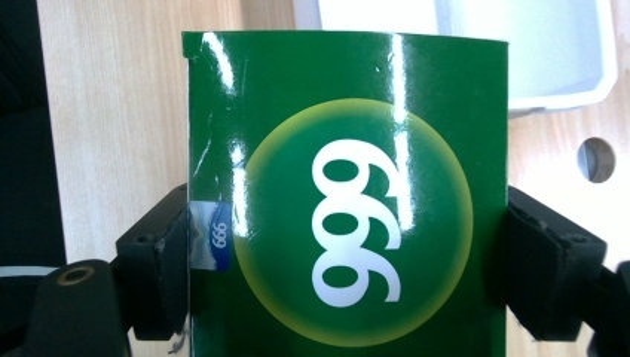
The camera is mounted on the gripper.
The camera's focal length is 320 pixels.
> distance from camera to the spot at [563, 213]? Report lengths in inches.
13.2
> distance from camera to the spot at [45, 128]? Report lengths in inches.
14.1
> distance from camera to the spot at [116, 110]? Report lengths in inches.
10.2
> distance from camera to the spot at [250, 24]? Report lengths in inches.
11.1
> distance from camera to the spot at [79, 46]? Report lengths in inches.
10.1
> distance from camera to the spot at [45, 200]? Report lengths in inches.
12.9
